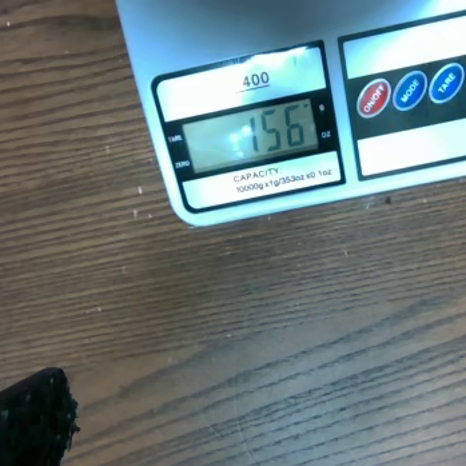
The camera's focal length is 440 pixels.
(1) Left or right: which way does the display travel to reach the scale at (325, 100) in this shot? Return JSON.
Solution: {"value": "right"}
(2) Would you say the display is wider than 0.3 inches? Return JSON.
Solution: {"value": true}
